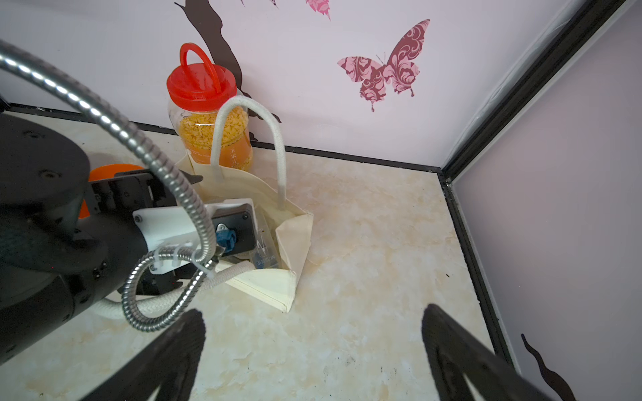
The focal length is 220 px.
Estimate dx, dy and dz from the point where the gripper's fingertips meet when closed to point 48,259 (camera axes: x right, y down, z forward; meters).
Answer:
(-0.150, -0.016, 0.032)

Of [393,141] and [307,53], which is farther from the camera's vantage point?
[393,141]

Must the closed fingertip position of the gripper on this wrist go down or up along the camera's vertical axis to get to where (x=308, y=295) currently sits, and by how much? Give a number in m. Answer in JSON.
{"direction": "down", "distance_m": 0.118}

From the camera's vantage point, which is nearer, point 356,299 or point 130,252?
point 130,252

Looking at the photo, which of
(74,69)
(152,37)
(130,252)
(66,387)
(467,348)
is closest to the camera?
(467,348)

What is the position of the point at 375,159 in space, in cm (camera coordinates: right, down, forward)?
(17.6, -9.0, 64.3)

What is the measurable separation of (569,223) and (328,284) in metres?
0.406

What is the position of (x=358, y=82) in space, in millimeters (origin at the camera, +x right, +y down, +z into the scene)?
(101, -233, 506)

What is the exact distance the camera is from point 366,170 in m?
0.586

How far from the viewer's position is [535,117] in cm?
43.7

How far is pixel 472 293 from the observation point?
44.0 cm

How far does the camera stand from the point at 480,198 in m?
0.553

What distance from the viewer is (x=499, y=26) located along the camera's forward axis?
16.16 inches

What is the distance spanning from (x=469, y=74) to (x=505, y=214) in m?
0.288

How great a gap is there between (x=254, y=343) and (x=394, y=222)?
0.352 metres

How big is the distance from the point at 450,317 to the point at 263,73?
531 millimetres

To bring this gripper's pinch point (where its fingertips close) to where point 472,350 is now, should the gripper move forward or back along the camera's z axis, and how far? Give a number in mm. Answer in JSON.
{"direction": "back", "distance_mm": 25}

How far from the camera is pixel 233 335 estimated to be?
35.5cm

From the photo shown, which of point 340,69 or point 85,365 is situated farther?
point 340,69

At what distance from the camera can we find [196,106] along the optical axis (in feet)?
1.176

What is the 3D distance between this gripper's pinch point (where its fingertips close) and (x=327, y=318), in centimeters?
32.6

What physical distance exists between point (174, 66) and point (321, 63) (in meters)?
0.322

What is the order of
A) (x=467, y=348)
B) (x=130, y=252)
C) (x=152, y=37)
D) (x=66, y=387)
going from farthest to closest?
(x=152, y=37)
(x=66, y=387)
(x=130, y=252)
(x=467, y=348)

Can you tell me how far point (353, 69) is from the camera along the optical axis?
0.487m

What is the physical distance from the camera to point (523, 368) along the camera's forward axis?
1.312ft

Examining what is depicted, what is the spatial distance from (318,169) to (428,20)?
0.347 m

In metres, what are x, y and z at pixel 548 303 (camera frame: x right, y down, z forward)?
(0.401, 0.175, 0.383)
